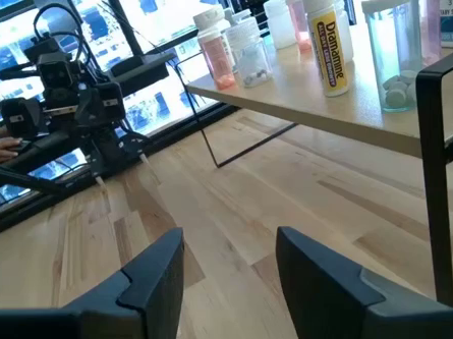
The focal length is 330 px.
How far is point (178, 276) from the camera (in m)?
0.087
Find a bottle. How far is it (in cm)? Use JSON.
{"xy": [338, 87], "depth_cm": 23.4}
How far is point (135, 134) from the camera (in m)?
0.755
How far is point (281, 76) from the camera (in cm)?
33.2
